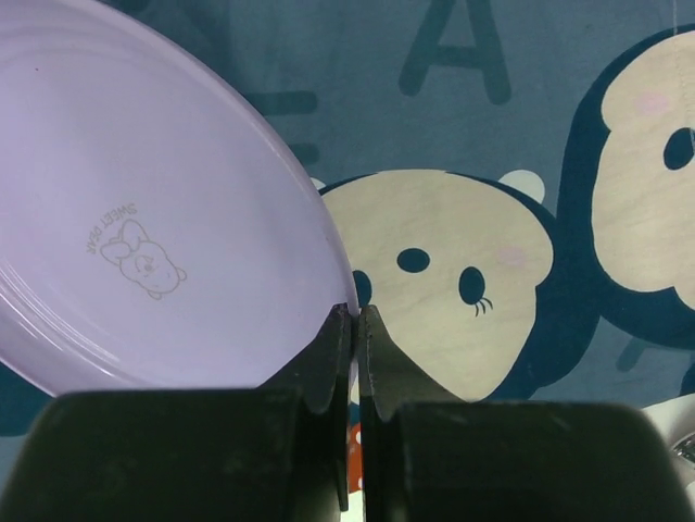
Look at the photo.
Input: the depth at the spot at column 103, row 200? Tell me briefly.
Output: Around 0.159 m.
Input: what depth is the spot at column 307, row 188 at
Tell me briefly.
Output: About 0.140 m from the camera.
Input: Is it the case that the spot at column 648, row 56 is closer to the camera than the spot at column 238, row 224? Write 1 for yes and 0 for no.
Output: 0
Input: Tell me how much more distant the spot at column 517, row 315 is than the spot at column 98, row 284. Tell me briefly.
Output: By about 0.036 m.
